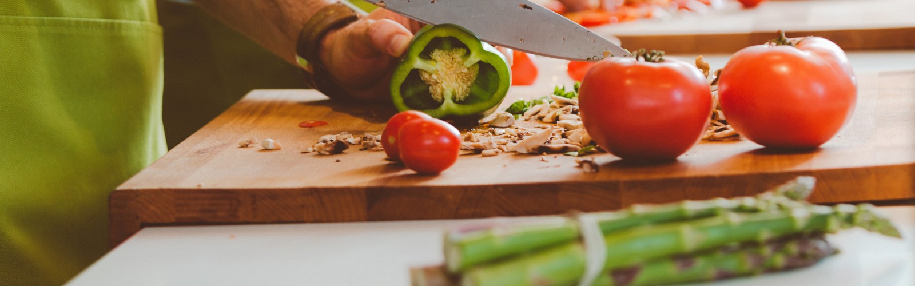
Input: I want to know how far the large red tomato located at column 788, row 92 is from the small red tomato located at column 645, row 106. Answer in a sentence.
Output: Between the large red tomato located at column 788, row 92 and the small red tomato located at column 645, row 106, the distance is 3.5 inches.
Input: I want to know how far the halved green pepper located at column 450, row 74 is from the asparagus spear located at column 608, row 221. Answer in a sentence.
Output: Between the halved green pepper located at column 450, row 74 and the asparagus spear located at column 608, row 221, the distance is 16.6 inches.
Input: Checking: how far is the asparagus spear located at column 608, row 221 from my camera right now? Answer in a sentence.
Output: The camera sees the asparagus spear located at column 608, row 221 at a depth of 21.0 inches.
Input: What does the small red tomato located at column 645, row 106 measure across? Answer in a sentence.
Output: Side to side, the width of the small red tomato located at column 645, row 106 is about 3.1 inches.
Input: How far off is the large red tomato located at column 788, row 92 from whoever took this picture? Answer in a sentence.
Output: Looking through the camera, the large red tomato located at column 788, row 92 is about 28.9 inches away.
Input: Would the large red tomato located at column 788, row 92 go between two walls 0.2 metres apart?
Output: Yes
